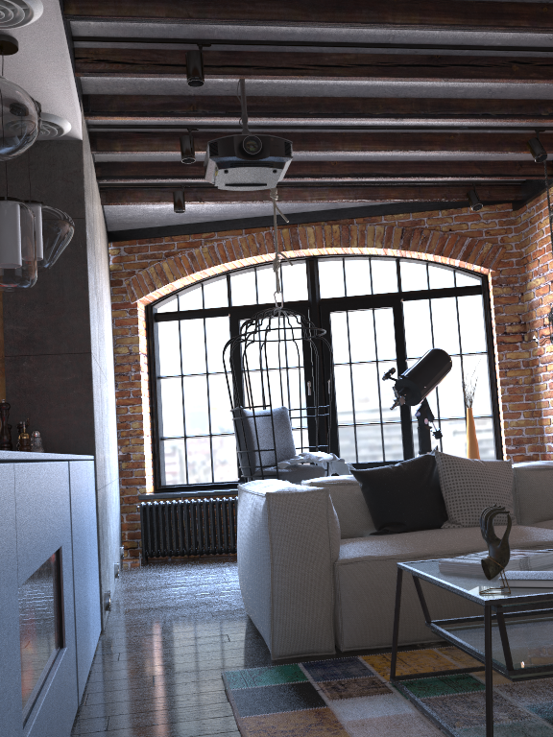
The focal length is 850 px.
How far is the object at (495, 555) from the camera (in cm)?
221.6
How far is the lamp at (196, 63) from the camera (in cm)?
396.3
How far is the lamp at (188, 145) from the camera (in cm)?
497.1
